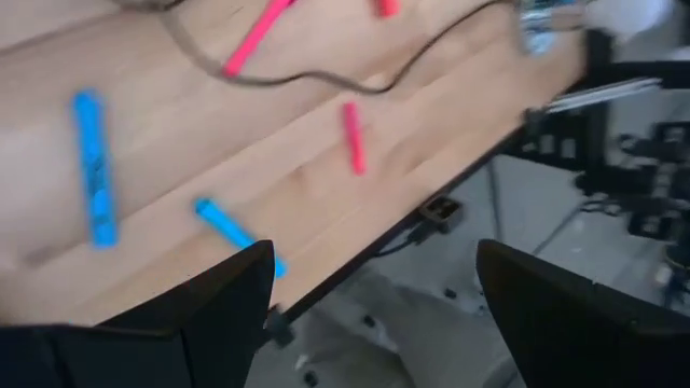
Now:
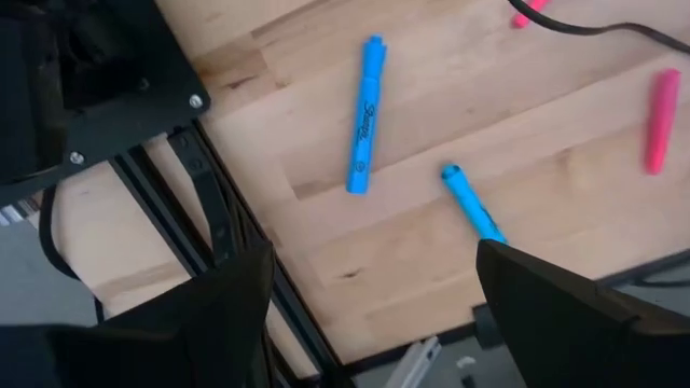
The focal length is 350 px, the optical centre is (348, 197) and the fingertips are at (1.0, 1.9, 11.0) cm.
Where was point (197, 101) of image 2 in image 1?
out of view
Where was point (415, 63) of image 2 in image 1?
[139, 113]
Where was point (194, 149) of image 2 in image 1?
out of view
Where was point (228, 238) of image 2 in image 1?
out of view
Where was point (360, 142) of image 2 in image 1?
[96, 196]
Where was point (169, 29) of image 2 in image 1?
out of view
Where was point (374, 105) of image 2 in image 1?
[101, 157]
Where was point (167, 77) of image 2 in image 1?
out of view
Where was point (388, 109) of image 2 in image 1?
[121, 157]
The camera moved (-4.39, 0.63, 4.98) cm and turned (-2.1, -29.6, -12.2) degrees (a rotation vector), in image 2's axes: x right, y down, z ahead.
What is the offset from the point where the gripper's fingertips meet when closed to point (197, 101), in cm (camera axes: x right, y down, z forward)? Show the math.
Same point in image 1: out of view, so can't triangulate
Depth by eye ≈ 25.1 cm
Right of the camera = (x − centre x) × depth / focal length = (197 − 348) × 25.1 / 350 = -10.8 cm
Down from the camera = (y − centre y) × depth / focal length = (101 − 197) × 25.1 / 350 = -6.9 cm
Offset = (right, down, depth) − fingertips = (-10.8, -6.9, 25.1) − (1.0, 1.9, 11.0) = (-11.8, -8.8, 14.1) cm
Is that point where the fingertips would close? no
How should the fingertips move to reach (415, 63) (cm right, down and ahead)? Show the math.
Same point in image 1: (139, 113)
Lens distortion: small
With the camera's turn undone = (139, 113) rotated by (2.1, 29.6, 12.2) degrees = (358, 92)
Disparity in x = 358 − 415 = -57 px
Pixels from centre = 358 − 348 = 10 px
Depth = (focal length × move right − pixels from centre × move ahead) / disparity = (350 × (-4.39) − 10 × 4.98) / (-57) = (-1536.5 − 49.8) / (-57) = -1586.3 / (-57) = 27.8 cm
Right of the camera = (x − centre x) × depth / focal length = (415 − 348) × 27.8 / 350 = 5.3 cm
Down from the camera = (y − centre y) × depth / focal length = (63 − 197) × 27.8 / 350 = -10.6 cm
Offset = (right, down, depth) − fingertips = (5.3, -10.6, 27.8) − (1.0, 1.9, 11.0) = (4.3, -12.5, 16.8) cm
Is that point where the fingertips would close? no
